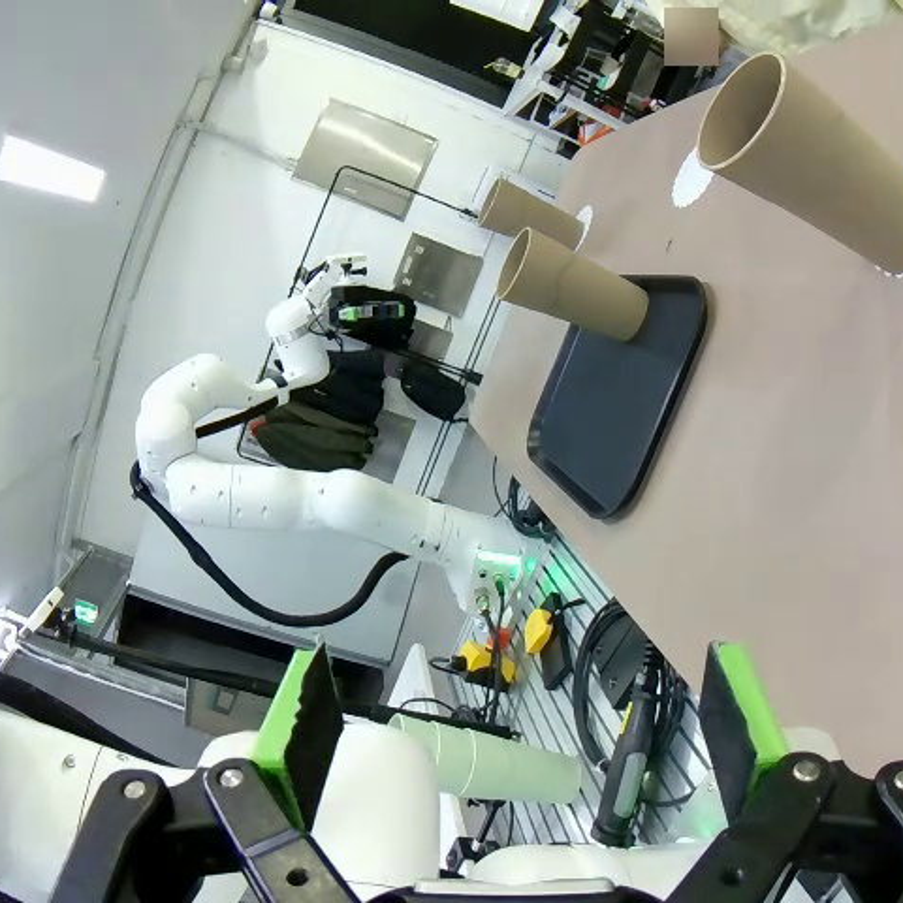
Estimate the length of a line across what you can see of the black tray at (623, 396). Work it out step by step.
Physical size ≈ 26.8 cm
Edge pixels: (569, 495), (661, 276)
Size in the image = √((661 − 569)² + (495 − 276)²) = 238 px
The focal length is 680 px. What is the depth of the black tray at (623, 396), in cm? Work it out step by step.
Distance from the camera = focal length × physical size / size in the image = 680 × 26.8 / 238 = 76.6 cm
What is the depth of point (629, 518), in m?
0.653
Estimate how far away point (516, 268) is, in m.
0.754
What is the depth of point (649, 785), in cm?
69.8
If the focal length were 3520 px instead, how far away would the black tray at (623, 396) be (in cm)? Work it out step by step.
Distance from the camera = focal length × physical size / size in the image = 3520 × 26.8 / 238 = 396.4 cm
